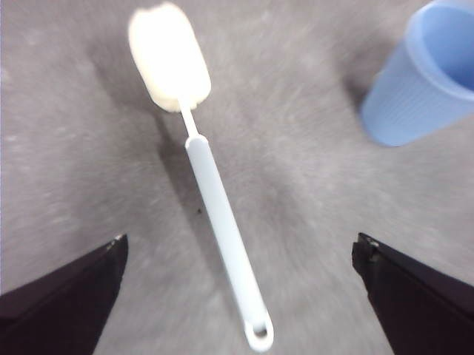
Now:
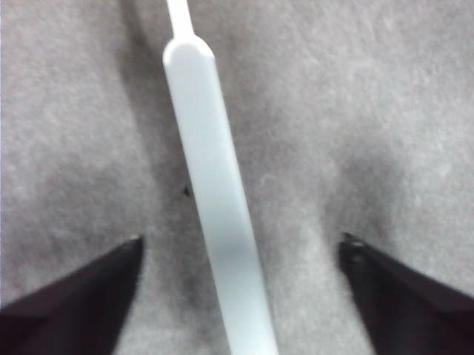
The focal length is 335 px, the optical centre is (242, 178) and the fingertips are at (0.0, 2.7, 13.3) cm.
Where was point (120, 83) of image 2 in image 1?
[160, 159]
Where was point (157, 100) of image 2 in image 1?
[180, 166]
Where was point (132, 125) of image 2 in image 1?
[168, 180]
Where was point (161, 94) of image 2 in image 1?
[182, 163]
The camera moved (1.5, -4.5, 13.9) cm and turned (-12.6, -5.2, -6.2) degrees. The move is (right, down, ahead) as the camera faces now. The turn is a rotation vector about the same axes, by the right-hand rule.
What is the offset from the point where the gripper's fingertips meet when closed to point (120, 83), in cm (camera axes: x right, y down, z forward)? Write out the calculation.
Same point in image 1: (160, 159)
Lens distortion: small
Corrected for the turn = (160, 159) rotated by (12.6, 5.2, 6.2) degrees = (196, 77)
Shift in x = 196 - 120 = 76 px
Pixels from centre = 196 - 242 = -46 px
Depth = (focal length * move right - pixels from centre * move ahead) / shift = (335 * 1.5 - (-46) * 13.9) / 76 = (502.5 - (-639.4)) / 76 = 1141.9 / 76 = 15.0 cm
Right of the camera = (x - centre x) * depth / focal length = (120 - 242) * 15.0 / 335 = -5.5 cm
Down from the camera = (y - centre y) * depth / focal length = (83 - 178) * 15.0 / 335 = -4.3 cm
Offset = (right, down, depth) - fingertips = (-5.5, -4.3, 15.0) - (0.0, 2.7, 13.3) = (-5.5, -7.0, 1.7) cm
If I closed now, would that point be between the fingertips? no
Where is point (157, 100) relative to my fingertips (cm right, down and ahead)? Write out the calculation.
Same point in image 1: (180, 166)
Lens distortion: small
Corrected for the turn = (180, 166) rotated by (12.6, 5.2, 6.2) degrees = (215, 86)
Shift in x = 215 - 157 = 58 px
Pixels from centre = 215 - 242 = -27 px
Depth = (focal length * move right - pixels from centre * move ahead) / shift = (335 * 1.5 - (-27) * 13.9) / 58 = (502.5 - (-375.3)) / 58 = 877.8 / 58 = 15.1 cm
Right of the camera = (x - centre x) * depth / focal length = (157 - 242) * 15.1 / 335 = -3.8 cm
Down from the camera = (y - centre y) * depth / focal length = (100 - 178) * 15.1 / 335 = -3.5 cm
Offset = (right, down, depth) - fingertips = (-3.8, -3.5, 15.1) - (0.0, 2.7, 13.3) = (-3.8, -6.2, 1.8) cm
If I closed now, would that point be between the fingertips? no
